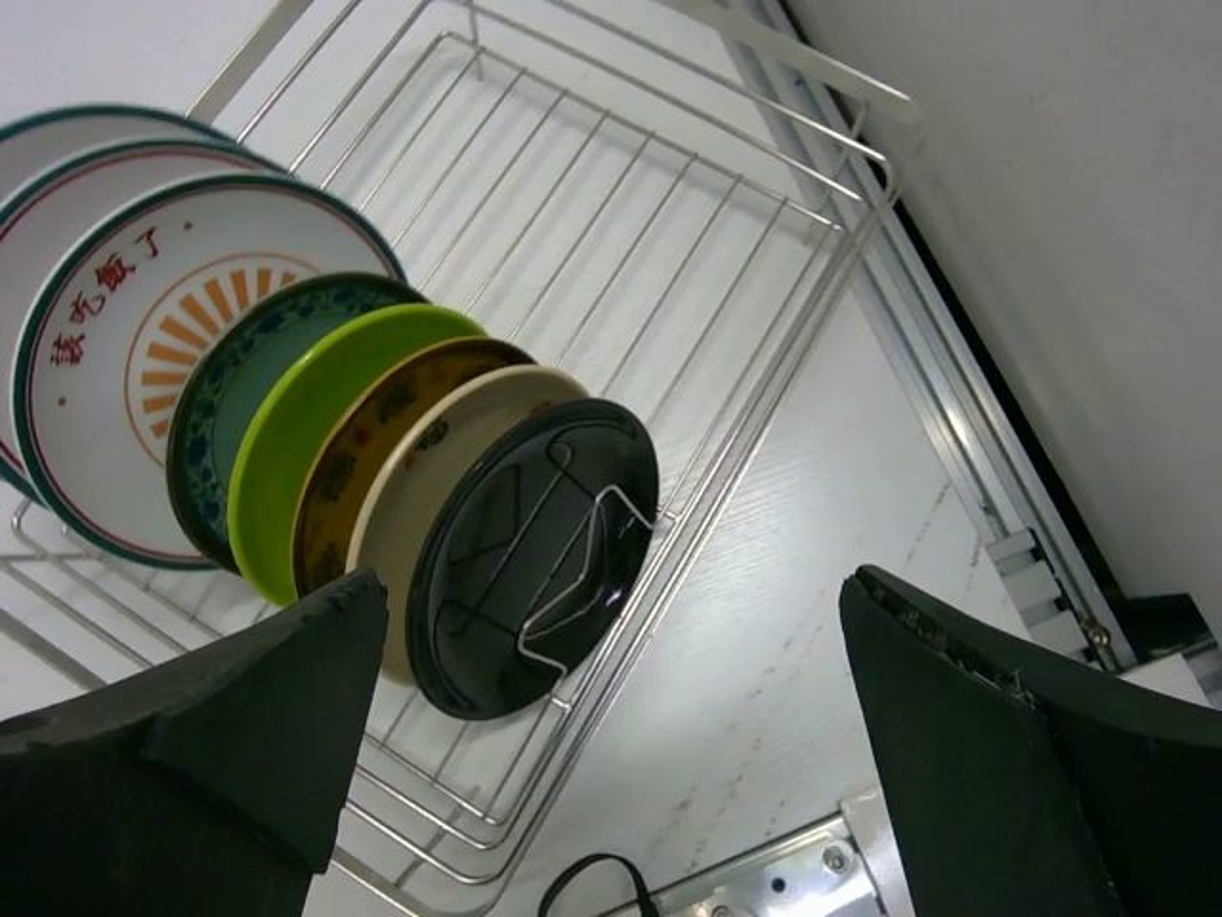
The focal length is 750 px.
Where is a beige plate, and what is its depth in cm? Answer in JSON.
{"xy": [428, 447], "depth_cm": 28.7}
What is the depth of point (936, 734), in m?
0.104
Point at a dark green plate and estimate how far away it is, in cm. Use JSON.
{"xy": [218, 413], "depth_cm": 29.6}
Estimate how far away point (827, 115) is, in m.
0.460
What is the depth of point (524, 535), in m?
0.360
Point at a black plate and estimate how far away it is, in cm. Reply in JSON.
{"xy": [535, 554], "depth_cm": 36.8}
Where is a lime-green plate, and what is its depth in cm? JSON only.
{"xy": [287, 428], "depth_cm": 27.5}
